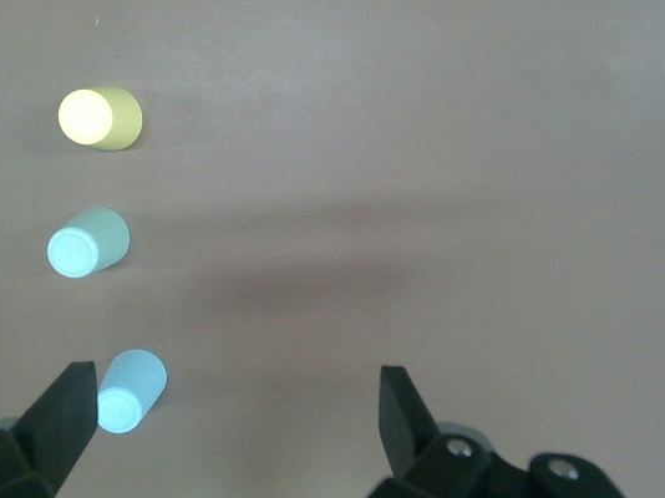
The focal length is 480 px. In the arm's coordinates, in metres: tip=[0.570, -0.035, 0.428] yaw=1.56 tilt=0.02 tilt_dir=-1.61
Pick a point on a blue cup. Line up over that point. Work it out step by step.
Blue cup: pixel (92, 242)
Spot straight below the gripper: (267, 209)
Offset right in the image ≈ -0.184 m
Offset up in the image ≈ -0.021 m
Image right, in the arm's axes = (cos(yaw), sin(yaw)) = (cos(1.56), sin(1.56)) = (0.011, 1.000)
Image up, in the arm's axes = (-sin(yaw), cos(yaw)) = (-1.000, 0.011)
Move = offset right · image right + offset up · image up = -0.184 · (0.011, 1.000) + (-0.021) · (-1.000, 0.011) = (0.019, -0.184) m
New position = tip + move = (0.570, -0.035) + (0.019, -0.184) = (0.589, -0.219) m
Distance to move = √(0.019² + (-0.184)²) = 0.185 m
Lined up before moving (within 0.02 m)? 0.185 ≥ 0.02, so no
